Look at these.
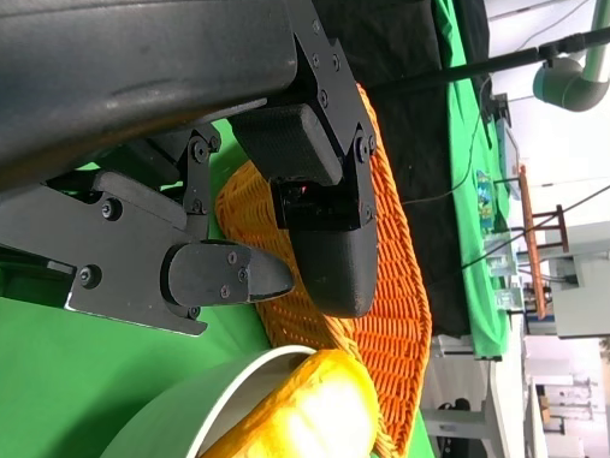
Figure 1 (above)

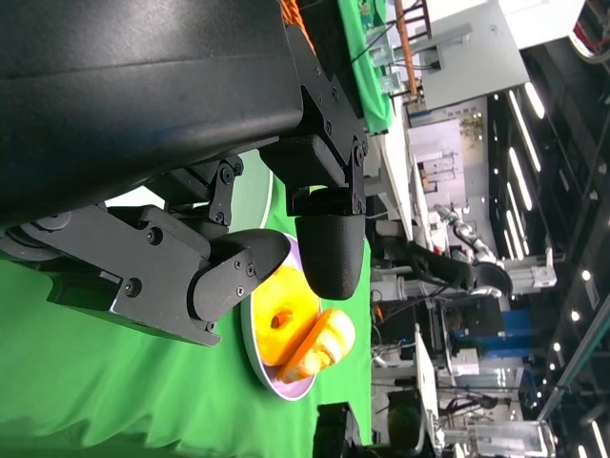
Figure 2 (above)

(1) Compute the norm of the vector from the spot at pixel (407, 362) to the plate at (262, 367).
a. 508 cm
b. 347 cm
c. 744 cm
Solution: b. 347 cm
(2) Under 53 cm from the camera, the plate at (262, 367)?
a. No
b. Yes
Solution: b. Yes
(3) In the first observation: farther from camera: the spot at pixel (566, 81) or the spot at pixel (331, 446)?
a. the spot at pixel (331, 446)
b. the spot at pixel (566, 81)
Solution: b. the spot at pixel (566, 81)
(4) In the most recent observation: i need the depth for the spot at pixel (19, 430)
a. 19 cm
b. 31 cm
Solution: a. 19 cm
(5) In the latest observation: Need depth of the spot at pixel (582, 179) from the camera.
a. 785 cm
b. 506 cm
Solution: b. 506 cm
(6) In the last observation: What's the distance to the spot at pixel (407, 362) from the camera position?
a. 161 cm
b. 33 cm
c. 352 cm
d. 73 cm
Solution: c. 352 cm
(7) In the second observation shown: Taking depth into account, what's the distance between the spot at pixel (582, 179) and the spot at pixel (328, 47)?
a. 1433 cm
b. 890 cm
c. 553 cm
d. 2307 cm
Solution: c. 553 cm
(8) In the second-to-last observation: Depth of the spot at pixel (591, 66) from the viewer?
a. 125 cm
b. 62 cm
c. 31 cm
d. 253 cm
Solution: a. 125 cm
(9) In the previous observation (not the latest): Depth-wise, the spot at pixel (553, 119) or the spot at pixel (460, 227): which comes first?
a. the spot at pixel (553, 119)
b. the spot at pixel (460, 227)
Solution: b. the spot at pixel (460, 227)
